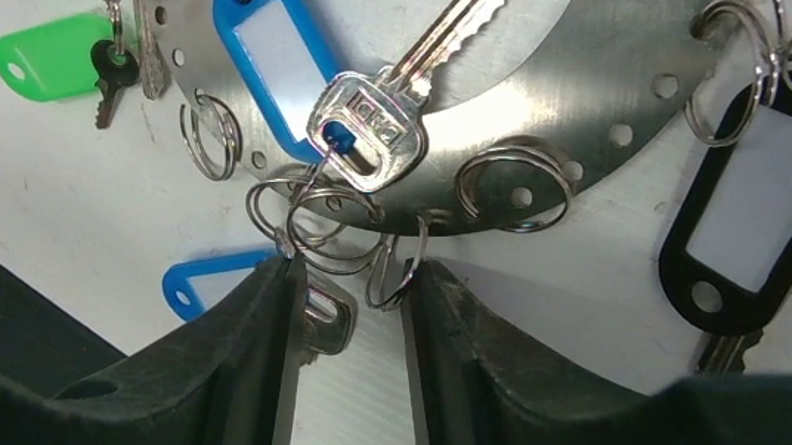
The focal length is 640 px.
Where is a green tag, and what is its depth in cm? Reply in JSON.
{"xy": [42, 61], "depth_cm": 18.4}
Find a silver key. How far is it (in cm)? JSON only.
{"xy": [373, 105], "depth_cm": 13.6}
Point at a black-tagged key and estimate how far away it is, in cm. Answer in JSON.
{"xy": [115, 68], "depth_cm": 17.8}
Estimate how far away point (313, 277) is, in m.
0.167
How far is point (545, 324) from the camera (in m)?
0.140
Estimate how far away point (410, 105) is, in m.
0.136
